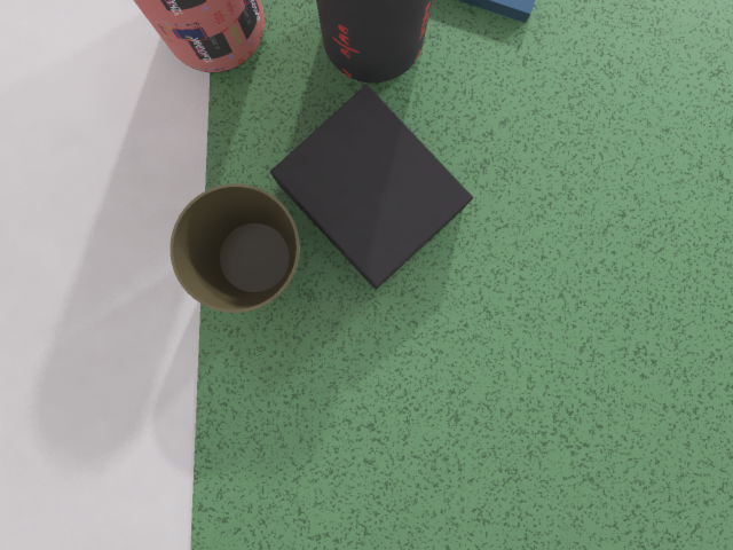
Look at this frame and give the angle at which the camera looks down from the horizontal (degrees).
roughly 87 degrees
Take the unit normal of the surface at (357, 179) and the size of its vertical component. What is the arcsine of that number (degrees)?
roughly 90 degrees
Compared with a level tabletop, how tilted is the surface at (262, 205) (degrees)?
roughly 79 degrees
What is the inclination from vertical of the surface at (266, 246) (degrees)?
roughly 90 degrees
